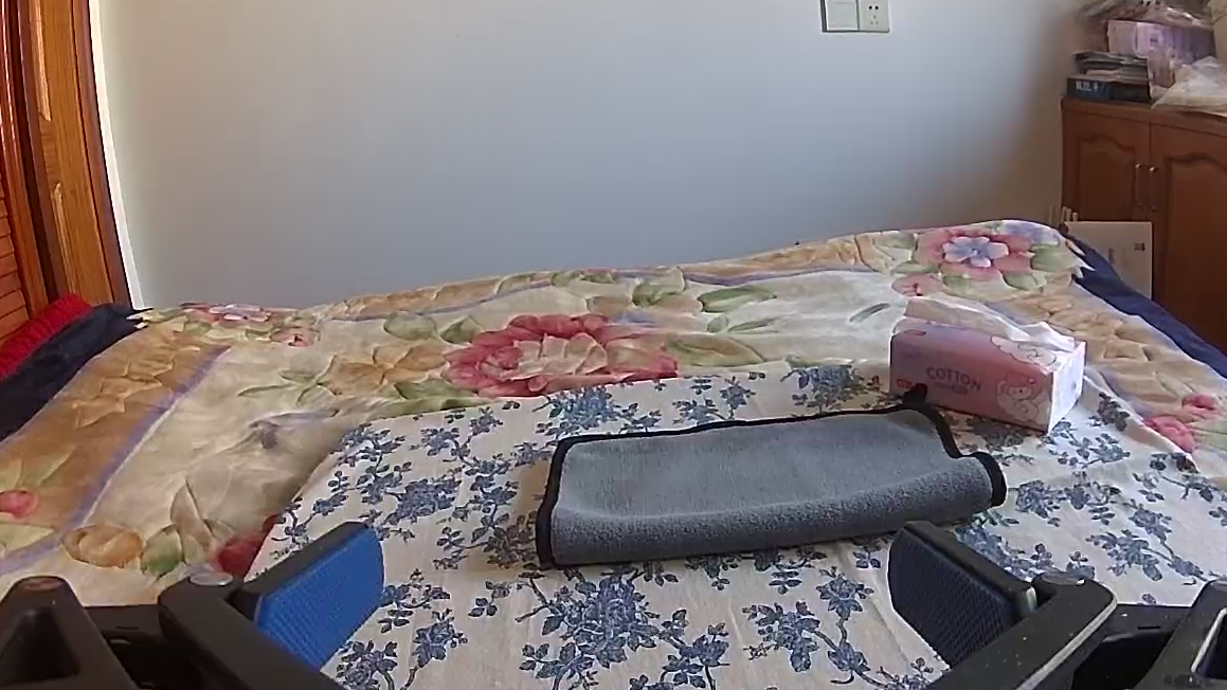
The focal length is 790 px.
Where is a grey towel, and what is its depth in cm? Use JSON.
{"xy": [800, 480], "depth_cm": 53.4}
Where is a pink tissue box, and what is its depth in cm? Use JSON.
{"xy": [971, 370], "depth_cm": 60.9}
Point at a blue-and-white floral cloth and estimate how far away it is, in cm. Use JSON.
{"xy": [483, 648], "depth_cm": 39.5}
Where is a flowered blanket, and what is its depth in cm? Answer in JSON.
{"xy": [170, 456], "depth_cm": 65.9}
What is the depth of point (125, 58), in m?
1.640
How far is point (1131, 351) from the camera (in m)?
0.757
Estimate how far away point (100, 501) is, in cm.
57.2
